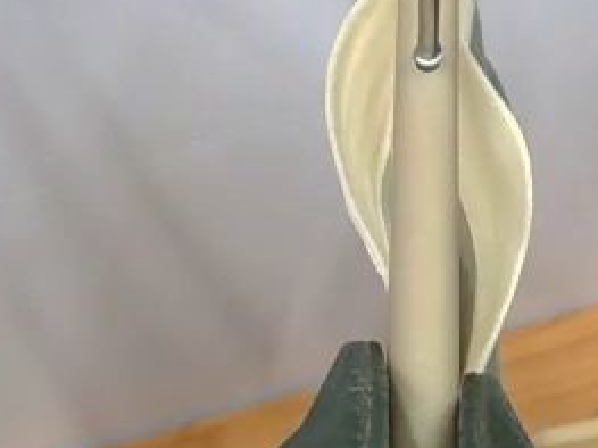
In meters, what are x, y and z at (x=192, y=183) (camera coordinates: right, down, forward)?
(-0.061, -0.024, 0.604)

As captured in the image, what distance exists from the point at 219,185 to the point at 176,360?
0.153 metres

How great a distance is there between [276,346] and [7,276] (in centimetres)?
18.8

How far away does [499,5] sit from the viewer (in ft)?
1.848

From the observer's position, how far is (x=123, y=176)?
23.33 inches

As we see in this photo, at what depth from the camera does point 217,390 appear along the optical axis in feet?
2.377

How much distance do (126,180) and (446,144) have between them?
46.5 cm

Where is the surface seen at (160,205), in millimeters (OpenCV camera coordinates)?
(-81, -10, 610)

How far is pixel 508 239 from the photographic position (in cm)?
15.2

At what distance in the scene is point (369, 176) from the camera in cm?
16.4

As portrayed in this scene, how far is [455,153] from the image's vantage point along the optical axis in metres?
0.147

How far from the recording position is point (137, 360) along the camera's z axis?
2.267 feet

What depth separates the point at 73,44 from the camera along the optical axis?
0.534 meters

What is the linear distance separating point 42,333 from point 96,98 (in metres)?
0.179

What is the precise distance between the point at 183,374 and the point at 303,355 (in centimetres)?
8.6

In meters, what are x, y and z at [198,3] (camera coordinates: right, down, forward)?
(-0.050, -0.115, 0.532)

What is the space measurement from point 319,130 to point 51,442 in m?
0.311

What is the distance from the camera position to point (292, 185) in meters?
0.617
